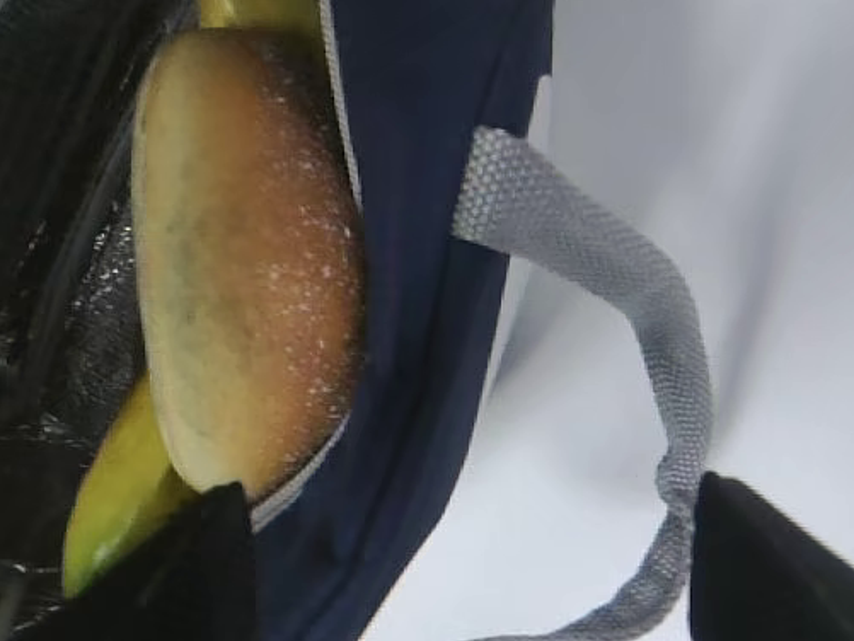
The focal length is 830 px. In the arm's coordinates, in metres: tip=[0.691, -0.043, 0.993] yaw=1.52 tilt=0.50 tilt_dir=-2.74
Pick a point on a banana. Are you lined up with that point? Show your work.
Banana: at (125, 488)
Where the gripper would land: (582, 440)
Offset right in the picture ≈ -0.106 m
Offset up in the picture ≈ -0.003 m
Picture right, in the arm's axes = (cos(yaw), sin(yaw)) = (cos(1.52), sin(1.52)) = (0.051, 0.999)
Picture up, in the arm's axes = (-sin(yaw), cos(yaw)) = (-0.999, 0.051)
Move = offset right × picture right + offset up × picture up = -0.106 × (0.051, 0.999) + (-0.003) × (-0.999, 0.051) = (-0.002, -0.106) m
Target = tip + move = (0.691, -0.043) + (-0.002, -0.106) = (0.689, -0.149) m
Length of the move = √((-0.002)² + (-0.106)²) = 0.106 m
Lined up (within 0.02 m)? 0.106 ≥ 0.02, so no
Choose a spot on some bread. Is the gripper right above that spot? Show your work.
Bread: at (244, 277)
Where the gripper would land: (582, 440)
Offset right in the picture ≈ -0.053 m
Offset up in the picture ≈ 0.044 m
Picture right, in the arm's axes = (cos(yaw), sin(yaw)) = (cos(1.52), sin(1.52)) = (0.051, 0.999)
Picture up, in the arm's axes = (-sin(yaw), cos(yaw)) = (-0.999, 0.051)
Move = offset right × picture right + offset up × picture up = -0.053 × (0.051, 0.999) + 0.044 × (-0.999, 0.051) = (-0.047, -0.051) m
Target = tip + move = (0.691, -0.043) + (-0.047, -0.051) = (0.644, -0.094) m
Length of the move = √((-0.047)² + (-0.051)²) = 0.069 m
Lined up (within 0.02 m)? 0.069 ≥ 0.02, so no
